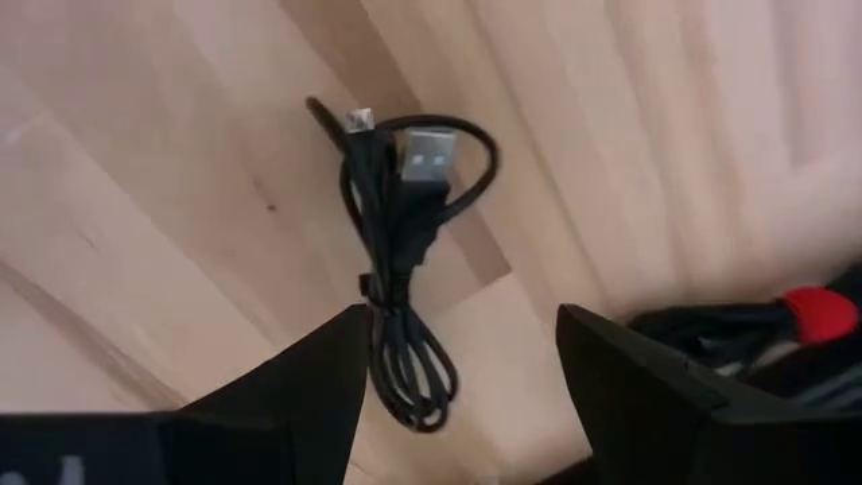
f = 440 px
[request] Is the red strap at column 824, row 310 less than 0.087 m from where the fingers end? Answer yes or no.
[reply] No
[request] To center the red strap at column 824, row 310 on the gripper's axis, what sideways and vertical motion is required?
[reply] 0.144 m right / 0.027 m down
